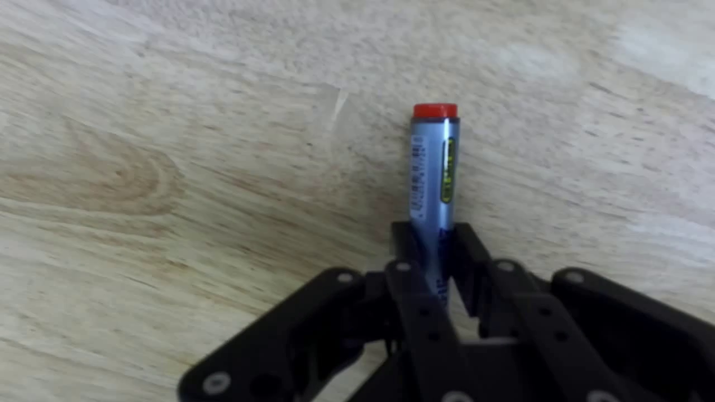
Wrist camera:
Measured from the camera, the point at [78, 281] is 18.7 cm away.
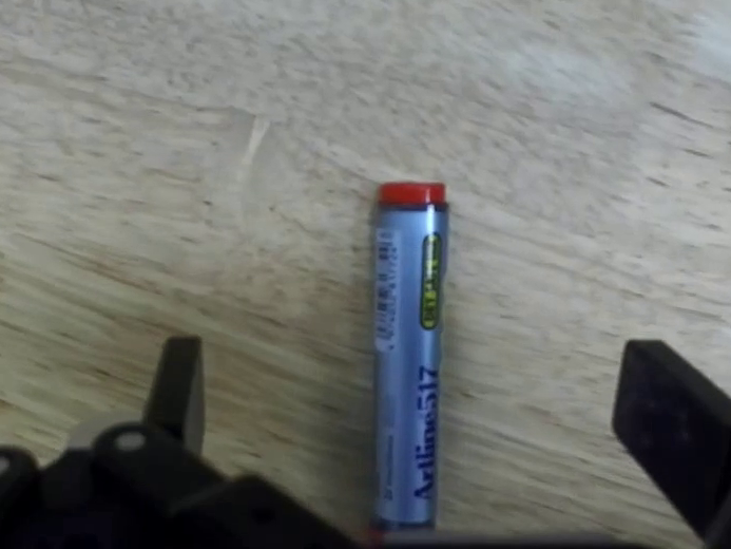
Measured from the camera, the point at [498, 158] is 21.7 cm away.
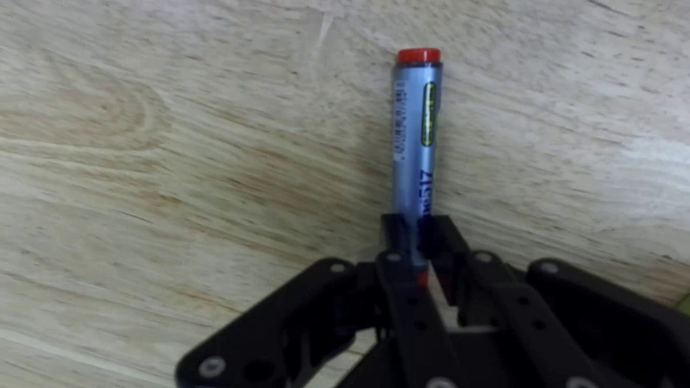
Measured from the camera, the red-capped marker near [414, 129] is 15.2 cm away.
